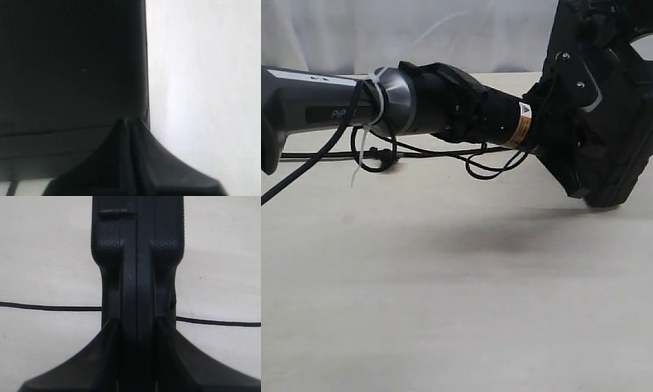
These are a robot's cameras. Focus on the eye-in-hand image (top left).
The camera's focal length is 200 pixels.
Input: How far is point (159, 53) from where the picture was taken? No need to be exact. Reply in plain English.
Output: Around 339 millimetres.
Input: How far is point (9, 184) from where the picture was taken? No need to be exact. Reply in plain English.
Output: Around 230 millimetres.
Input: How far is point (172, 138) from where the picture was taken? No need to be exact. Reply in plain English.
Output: Around 240 millimetres.
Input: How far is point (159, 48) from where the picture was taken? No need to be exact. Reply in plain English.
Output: Around 348 millimetres.
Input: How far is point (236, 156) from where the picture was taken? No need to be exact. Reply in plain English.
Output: Around 218 millimetres.
